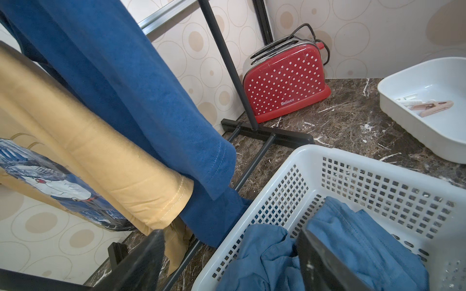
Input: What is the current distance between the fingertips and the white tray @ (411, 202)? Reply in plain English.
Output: 30.0 centimetres.
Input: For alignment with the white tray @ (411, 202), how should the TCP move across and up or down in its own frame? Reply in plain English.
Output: You'd move 26.3 centimetres right and 8.9 centimetres down.
